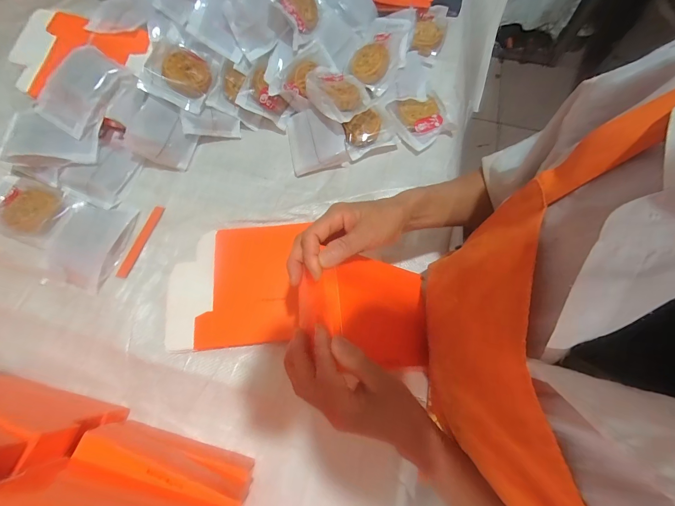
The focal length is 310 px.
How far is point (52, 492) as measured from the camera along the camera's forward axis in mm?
239

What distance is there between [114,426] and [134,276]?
7.52 inches

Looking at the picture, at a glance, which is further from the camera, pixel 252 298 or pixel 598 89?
pixel 252 298

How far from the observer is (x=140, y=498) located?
0.869 ft

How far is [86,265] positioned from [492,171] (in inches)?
21.34

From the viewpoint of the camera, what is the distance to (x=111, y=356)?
1.353ft

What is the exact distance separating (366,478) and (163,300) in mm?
353

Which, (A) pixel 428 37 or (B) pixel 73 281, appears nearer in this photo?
(B) pixel 73 281

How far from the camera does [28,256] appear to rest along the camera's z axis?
44.6 cm

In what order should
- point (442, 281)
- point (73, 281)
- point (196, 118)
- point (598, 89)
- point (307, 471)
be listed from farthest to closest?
point (196, 118) → point (73, 281) → point (307, 471) → point (442, 281) → point (598, 89)

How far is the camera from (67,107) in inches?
17.99

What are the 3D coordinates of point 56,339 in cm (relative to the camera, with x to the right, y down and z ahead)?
(-37.6, 11.5, 41.6)

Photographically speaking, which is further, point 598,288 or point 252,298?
point 252,298

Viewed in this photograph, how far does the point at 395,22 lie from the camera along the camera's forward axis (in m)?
0.546

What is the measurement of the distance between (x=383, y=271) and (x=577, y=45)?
6.134ft

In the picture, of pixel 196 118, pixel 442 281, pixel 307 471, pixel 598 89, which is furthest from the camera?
pixel 196 118

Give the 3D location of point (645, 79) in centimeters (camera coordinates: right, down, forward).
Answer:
(17.7, -10.0, 17.9)

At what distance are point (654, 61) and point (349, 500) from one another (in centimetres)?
47.9

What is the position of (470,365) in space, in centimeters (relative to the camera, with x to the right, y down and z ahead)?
(10.3, 8.7, 24.0)

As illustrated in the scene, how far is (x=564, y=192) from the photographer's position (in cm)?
20.1

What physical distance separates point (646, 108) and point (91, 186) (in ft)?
2.045

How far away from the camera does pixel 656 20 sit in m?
1.173

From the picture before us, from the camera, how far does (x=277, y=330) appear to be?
418mm
